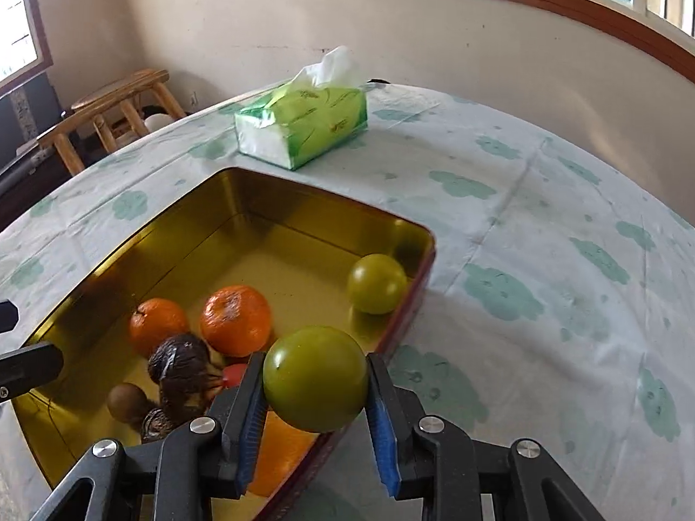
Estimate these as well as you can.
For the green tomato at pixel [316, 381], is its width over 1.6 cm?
Yes

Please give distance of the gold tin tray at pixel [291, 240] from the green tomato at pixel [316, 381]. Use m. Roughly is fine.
Roughly 0.17 m

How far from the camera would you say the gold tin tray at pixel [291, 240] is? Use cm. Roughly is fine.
Roughly 26 cm

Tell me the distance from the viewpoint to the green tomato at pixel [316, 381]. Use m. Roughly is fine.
Roughly 0.10 m

